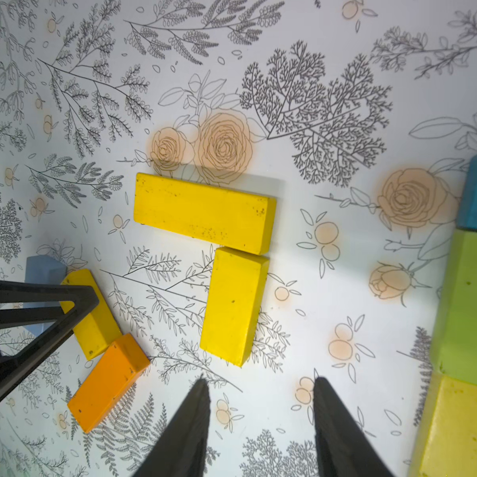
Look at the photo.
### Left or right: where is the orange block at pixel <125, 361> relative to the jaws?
left

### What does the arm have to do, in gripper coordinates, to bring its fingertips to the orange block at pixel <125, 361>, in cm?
9.5 left; 6.9 down; 7.1 forward

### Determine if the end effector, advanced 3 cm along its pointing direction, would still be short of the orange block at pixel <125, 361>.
yes

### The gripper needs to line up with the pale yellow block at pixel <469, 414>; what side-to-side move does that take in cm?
9.1 right

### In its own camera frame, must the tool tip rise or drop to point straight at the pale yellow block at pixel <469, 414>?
down

